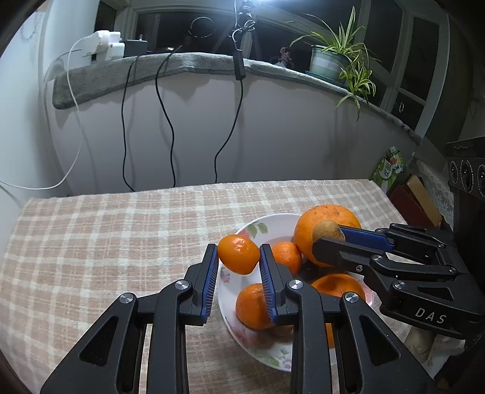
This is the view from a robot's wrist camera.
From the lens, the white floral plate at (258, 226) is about 20.9 cm away.
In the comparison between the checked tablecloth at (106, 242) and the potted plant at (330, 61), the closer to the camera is the checked tablecloth.
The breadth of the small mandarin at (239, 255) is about 2.8 cm.
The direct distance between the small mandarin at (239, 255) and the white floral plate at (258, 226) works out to 10.1 cm.
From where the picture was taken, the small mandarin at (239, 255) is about 11.0 cm away.
